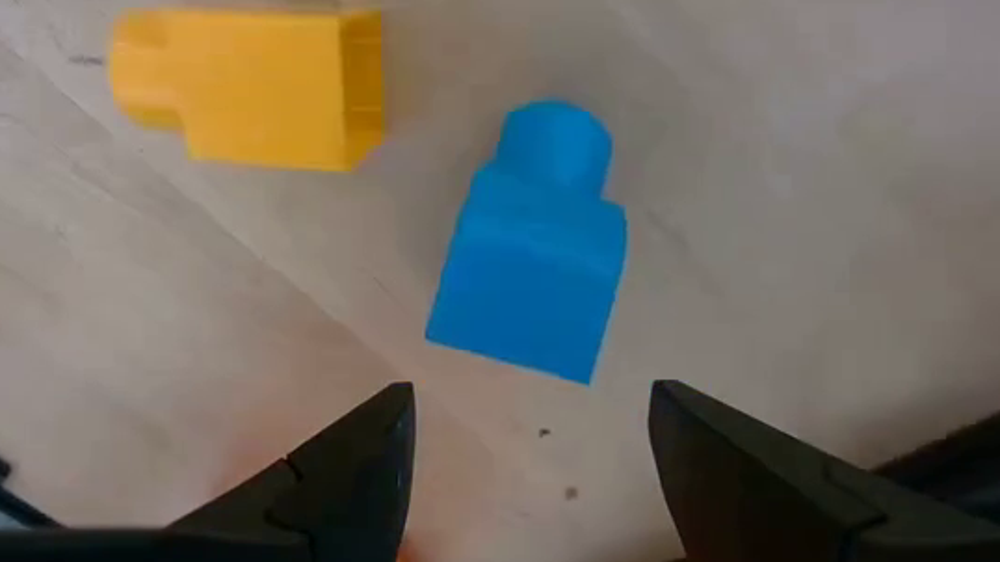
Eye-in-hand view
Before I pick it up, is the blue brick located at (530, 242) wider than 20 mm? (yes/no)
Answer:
Yes.
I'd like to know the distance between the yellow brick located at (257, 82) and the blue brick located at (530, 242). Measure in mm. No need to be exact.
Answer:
The distance from the yellow brick located at (257, 82) to the blue brick located at (530, 242) is 67 mm.
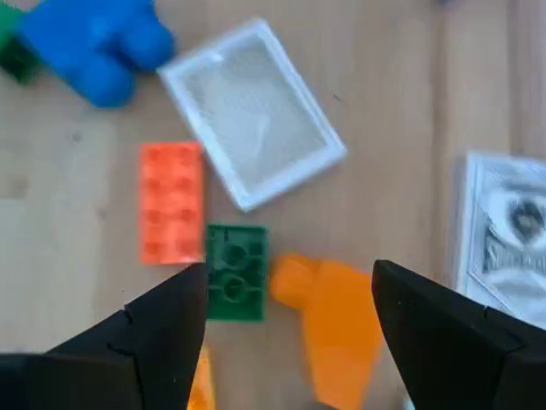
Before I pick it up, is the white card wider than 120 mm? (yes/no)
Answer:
No.
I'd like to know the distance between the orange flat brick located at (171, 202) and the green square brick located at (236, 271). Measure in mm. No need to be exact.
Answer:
The distance from the orange flat brick located at (171, 202) to the green square brick located at (236, 271) is 48 mm.
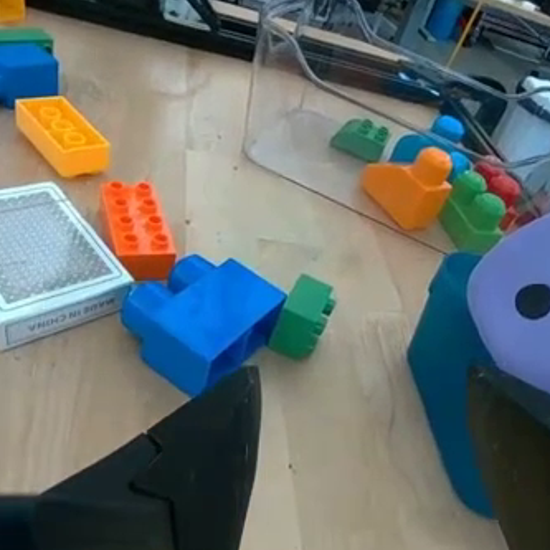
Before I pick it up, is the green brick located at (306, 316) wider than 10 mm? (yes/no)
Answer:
Yes.
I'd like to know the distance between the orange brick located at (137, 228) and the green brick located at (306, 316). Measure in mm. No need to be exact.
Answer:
The distance from the orange brick located at (137, 228) to the green brick located at (306, 316) is 110 mm.
